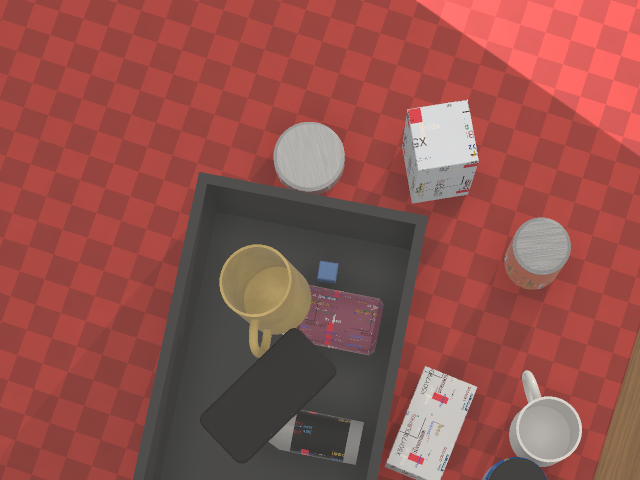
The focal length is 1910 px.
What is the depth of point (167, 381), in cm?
212.3
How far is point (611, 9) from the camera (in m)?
2.34
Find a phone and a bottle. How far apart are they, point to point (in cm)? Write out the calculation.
Phone: at (268, 395), depth ≈ 213.6 cm
Bottle: at (321, 437), depth ≈ 219.9 cm
Difference in the image plane ≈ 8.0 cm
Depth difference = 219.9 − 213.6 = 6.3 cm
Distance = √(difference in the image plane² + depth difference²) = √(8.0² + 6.3²) = 10.2 cm
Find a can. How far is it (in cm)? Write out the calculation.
Position in the image: (309, 158)
Edge pixels: (274, 150), (344, 164)
Size in the image = √((344 − 274)² + (164 − 150)²) = 71 px
True size ≈ 8.6 cm
Distance = focal length × true size / size in the image = 1910 × 8.6 / 71 = 231.4 cm
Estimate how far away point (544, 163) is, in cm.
230.6
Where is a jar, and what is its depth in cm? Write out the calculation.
Position in the image: (342, 320)
Edge pixels: (308, 313), (378, 328)
Size in the image = √((378 − 308)² + (328 − 313)²) = 72 px
True size ≈ 8.3 cm
Distance = focal length × true size / size in the image = 1910 × 8.3 / 72 = 220.2 cm
